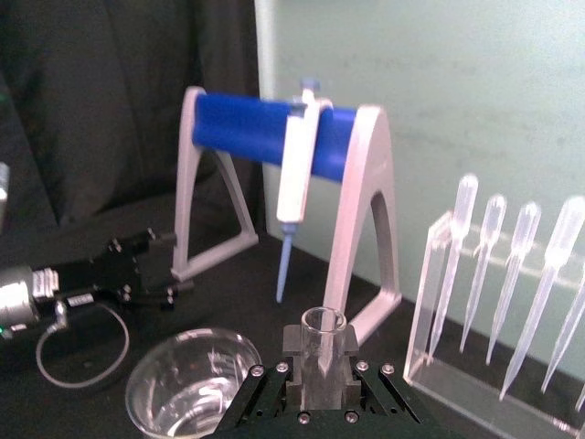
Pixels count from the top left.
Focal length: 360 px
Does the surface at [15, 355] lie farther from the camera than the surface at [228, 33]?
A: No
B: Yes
A

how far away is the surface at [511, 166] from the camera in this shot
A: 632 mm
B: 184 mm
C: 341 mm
A

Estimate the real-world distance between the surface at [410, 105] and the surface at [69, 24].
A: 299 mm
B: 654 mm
B

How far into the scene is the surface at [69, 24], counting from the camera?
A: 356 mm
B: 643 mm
B

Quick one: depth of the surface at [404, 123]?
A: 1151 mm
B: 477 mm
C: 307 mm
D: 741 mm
D

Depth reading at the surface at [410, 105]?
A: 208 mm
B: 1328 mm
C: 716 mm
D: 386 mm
C

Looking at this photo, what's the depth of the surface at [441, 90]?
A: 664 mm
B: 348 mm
A

